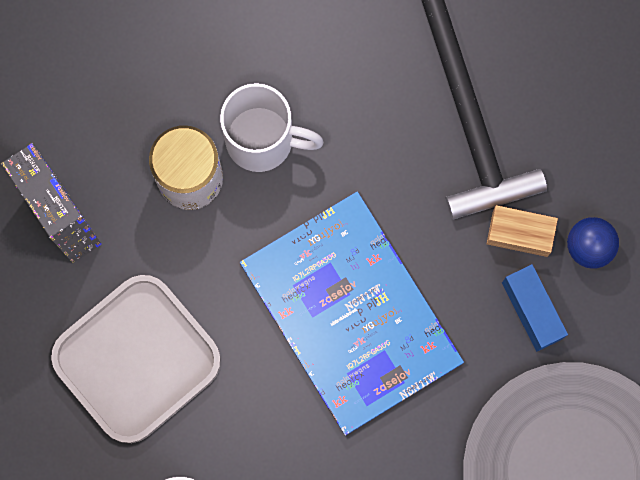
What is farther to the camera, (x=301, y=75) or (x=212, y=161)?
(x=301, y=75)

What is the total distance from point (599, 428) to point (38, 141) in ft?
2.310

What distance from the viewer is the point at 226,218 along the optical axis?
204.5 cm

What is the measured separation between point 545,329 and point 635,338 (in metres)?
0.116

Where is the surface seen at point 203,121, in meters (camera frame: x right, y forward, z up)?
(-0.132, 2.063, 0.134)

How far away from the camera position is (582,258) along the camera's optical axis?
1995mm

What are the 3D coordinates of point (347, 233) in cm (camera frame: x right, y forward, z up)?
(3.1, 202.6, 0.7)

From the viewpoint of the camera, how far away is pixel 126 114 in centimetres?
206.4

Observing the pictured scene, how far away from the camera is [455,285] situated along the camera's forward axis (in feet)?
6.672

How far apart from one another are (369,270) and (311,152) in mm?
152

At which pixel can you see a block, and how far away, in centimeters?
(522, 231), 200.9 centimeters

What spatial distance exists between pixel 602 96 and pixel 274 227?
401 mm

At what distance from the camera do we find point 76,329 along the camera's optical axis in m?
2.006

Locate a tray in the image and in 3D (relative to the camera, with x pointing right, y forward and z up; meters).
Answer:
(136, 359), at (-0.203, 2.017, -0.132)

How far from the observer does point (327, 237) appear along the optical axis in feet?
6.643

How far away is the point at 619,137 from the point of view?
2.061 metres

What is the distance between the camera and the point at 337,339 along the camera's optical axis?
2007 millimetres
